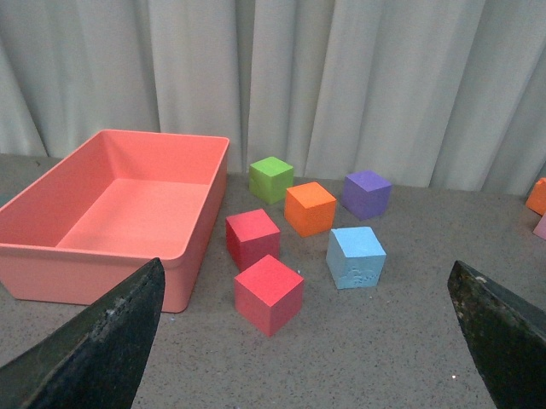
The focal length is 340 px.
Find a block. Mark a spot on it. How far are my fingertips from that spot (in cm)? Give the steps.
Where the fingertips would meet: at (306, 271), depth ≈ 10.2 cm
Block: at (268, 287), depth ≈ 38.8 cm
Forward = object depth − fingertip depth = 38.8 − 10.2 = 28.6 cm
Right of the fingertips ≈ -1.5 cm
Down from the fingertips ≈ 7.0 cm
Straight-line distance = √(forward² + right² + down²) = √(28.6² + (-1.5)² + 7.0²) = 29.5 cm
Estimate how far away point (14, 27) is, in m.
0.63
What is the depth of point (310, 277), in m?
0.49
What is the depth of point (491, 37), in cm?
56.9
